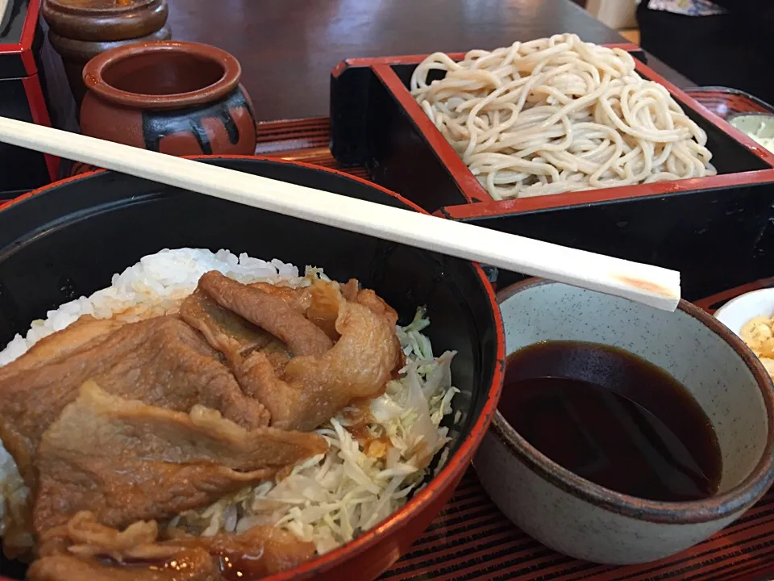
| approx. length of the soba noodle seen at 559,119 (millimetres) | 136 |
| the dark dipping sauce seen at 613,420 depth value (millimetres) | 291 |
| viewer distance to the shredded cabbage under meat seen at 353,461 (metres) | 0.252 |
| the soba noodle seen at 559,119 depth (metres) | 0.387 |
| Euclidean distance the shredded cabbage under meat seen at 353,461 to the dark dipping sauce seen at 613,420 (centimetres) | 9.3 |
